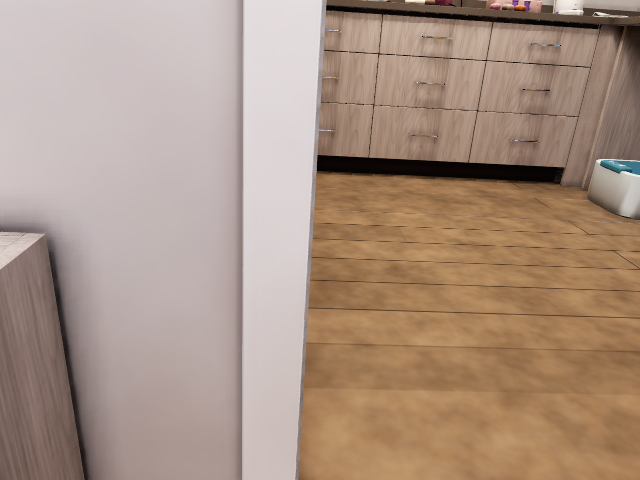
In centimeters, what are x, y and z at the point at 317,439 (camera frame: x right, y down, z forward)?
(-0.4, 34.8, 86.4)

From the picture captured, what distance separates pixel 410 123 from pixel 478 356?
62.52 inches

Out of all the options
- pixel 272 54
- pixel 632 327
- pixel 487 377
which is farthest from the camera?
pixel 632 327

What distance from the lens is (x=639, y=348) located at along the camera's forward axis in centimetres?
119.9

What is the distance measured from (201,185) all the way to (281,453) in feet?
1.095

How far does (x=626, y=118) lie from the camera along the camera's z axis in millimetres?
2435

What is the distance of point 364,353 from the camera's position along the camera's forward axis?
43.73 inches

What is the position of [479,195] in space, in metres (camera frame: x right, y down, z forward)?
(0.763, -0.213, 2.369)

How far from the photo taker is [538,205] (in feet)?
7.458

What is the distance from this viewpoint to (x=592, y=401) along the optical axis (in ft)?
3.294

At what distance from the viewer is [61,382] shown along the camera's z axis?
0.516 metres

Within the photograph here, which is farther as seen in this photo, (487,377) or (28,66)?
(487,377)

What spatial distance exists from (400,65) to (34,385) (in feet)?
7.318

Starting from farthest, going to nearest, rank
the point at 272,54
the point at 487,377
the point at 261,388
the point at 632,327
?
the point at 632,327, the point at 487,377, the point at 261,388, the point at 272,54

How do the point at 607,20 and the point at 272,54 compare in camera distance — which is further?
the point at 607,20

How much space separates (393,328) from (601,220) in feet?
4.596

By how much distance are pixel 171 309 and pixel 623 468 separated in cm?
81.2

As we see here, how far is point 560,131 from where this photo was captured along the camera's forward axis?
2.516 meters

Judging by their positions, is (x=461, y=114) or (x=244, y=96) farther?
(x=461, y=114)

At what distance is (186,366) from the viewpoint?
0.550 meters

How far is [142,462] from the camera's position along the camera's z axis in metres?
0.600

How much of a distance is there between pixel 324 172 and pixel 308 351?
1612mm

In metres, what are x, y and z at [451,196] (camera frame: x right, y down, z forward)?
(0.617, -0.204, 2.324)
